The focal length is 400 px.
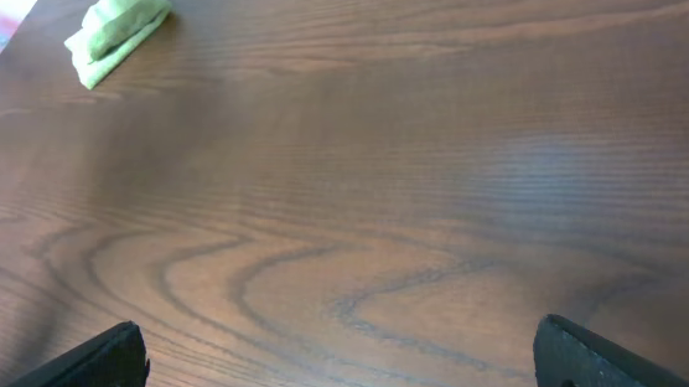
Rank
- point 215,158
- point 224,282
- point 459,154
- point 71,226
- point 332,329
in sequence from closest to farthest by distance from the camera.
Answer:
point 332,329
point 459,154
point 224,282
point 215,158
point 71,226

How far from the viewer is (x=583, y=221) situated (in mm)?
245

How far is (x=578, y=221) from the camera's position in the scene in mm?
247

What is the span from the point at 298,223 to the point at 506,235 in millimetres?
156

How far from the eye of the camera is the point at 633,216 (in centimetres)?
23.6

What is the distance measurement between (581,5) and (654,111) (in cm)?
10.7

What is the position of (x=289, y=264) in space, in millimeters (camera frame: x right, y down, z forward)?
(-43, 56, 312)

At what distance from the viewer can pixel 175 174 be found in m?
0.413

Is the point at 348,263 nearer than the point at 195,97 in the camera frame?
Yes

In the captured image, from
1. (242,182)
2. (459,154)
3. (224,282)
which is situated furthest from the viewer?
(242,182)

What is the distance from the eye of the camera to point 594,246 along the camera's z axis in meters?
0.237

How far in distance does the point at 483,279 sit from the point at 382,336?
0.074 meters

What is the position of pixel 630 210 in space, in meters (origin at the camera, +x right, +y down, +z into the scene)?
(0.166, 0.010, 0.238)

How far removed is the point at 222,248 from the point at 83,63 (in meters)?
0.418

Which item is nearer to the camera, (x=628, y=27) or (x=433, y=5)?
(x=628, y=27)

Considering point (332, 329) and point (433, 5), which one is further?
point (433, 5)

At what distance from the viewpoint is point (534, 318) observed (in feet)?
0.763

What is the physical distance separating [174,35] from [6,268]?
0.360m

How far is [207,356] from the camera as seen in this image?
0.305 meters

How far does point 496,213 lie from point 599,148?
76 millimetres

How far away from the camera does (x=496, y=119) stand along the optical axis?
0.297 m

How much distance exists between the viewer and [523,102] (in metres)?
0.295

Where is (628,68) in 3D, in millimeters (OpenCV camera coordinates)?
(191, -84, 276)
